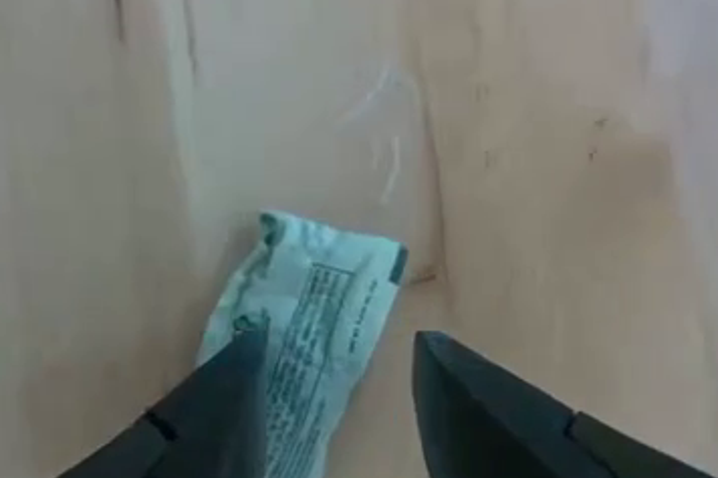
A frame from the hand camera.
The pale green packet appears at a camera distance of 112 mm.
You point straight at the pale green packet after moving 7 mm left and 11 mm up.
